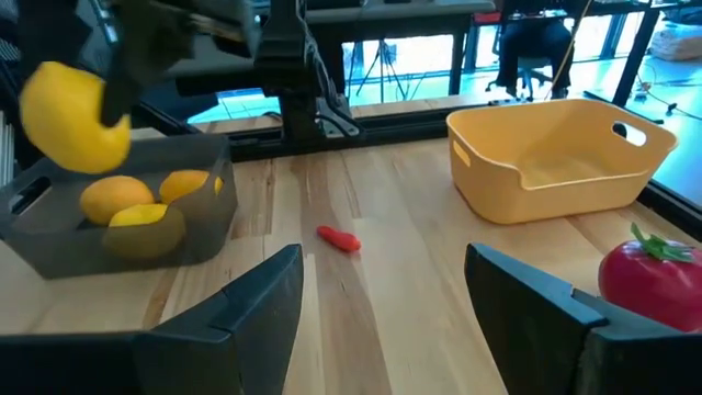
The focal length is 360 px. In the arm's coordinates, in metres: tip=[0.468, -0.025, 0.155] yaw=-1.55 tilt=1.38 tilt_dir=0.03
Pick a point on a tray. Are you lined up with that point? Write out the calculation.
Tray: at (44, 236)
Going straight down, the gripper lands: below the image
Gap right in the image ≈ -0.289 m
Gap up in the image ≈ 0.159 m
Image right, in the arm's axes = (cos(yaw), sin(yaw)) = (cos(-1.55), sin(-1.55)) = (0.021, -1.000)
Image up, in the arm's axes = (-sin(yaw), cos(yaw)) = (1.000, 0.021)
Move = gap right * image right + gap up * image up = -0.289 * (0.021, -1.000) + 0.159 * (1.000, 0.021) = (0.153, 0.292) m
Target = tip + move = (0.468, -0.025) + (0.153, 0.292) = (0.621, 0.267) m
Length of the move = sqrt(0.153^2 + 0.292^2) = 0.330 m
Lined up (within 0.02 m)? 0.330 >= 0.02, so no
